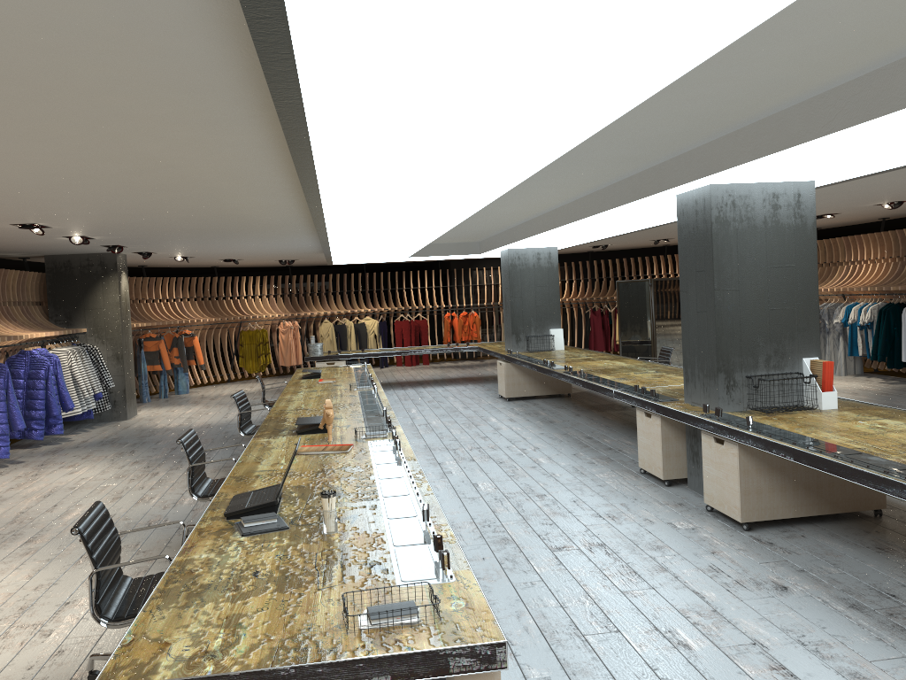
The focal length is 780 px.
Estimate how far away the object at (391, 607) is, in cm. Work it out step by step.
Opposite edges: (342, 611), (439, 601)
Actual size ≈ 31.1 cm
Size in pixels = √((439 − 342)² + (611 − 601)²) = 98 px
Depth = focal length × actual size ÷ size in pixels = 780 × 31.1 ÷ 98 = 247.5 cm
